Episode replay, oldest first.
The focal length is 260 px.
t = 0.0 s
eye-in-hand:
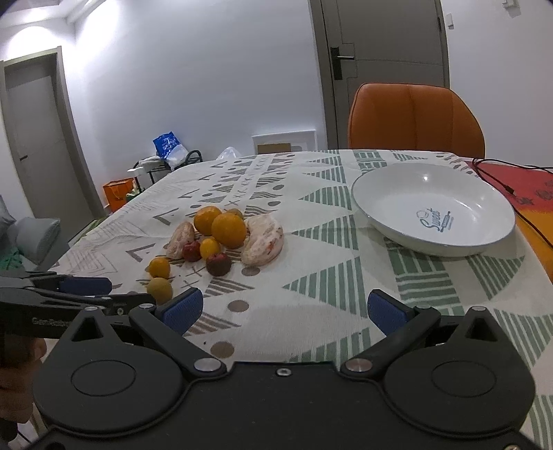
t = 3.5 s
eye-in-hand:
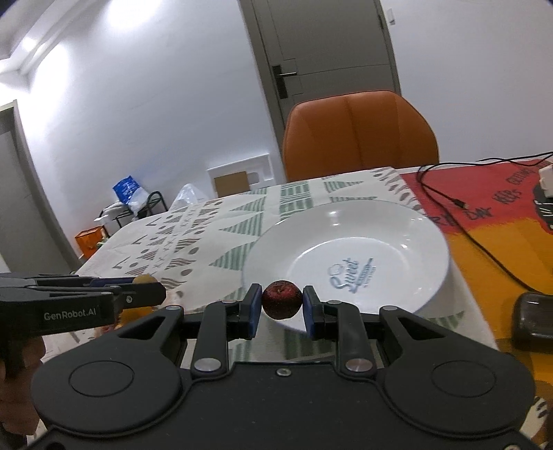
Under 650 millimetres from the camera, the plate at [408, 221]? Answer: yes
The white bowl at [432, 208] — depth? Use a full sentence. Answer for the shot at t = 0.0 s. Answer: The range from the camera to the white bowl at [432, 208] is 299 millimetres.
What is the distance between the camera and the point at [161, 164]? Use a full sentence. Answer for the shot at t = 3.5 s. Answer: From where the picture was taken, the point at [161, 164] is about 1795 millimetres away.
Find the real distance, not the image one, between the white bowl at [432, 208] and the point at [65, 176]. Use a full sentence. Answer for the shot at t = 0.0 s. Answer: Between the white bowl at [432, 208] and the point at [65, 176], the distance is 2982 millimetres.
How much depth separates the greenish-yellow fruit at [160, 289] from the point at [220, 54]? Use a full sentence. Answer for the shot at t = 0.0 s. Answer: The extra depth of the point at [220, 54] over the greenish-yellow fruit at [160, 289] is 1291 millimetres.
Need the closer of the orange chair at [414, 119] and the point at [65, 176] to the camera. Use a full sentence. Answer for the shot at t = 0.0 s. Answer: From the camera's viewpoint, the closer of the orange chair at [414, 119] and the point at [65, 176] is the orange chair at [414, 119].
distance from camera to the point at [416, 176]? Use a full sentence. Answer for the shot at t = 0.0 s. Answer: The point at [416, 176] lies at roughly 335 millimetres from the camera.
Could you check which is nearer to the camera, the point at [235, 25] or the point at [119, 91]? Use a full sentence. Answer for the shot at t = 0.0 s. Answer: In the comparison between the point at [235, 25] and the point at [119, 91], the closer to the camera is the point at [235, 25].
